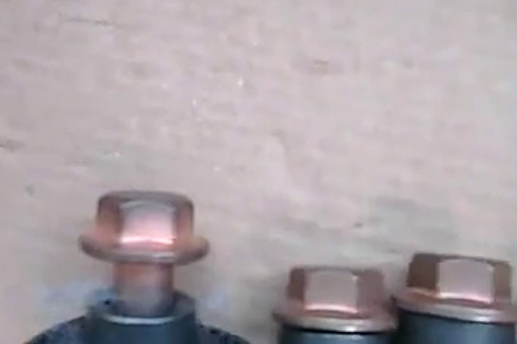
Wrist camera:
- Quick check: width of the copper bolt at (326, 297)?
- 1.1 centimeters
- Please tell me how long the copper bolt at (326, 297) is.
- 1.8 centimeters
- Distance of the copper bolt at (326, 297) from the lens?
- 11.2 centimeters
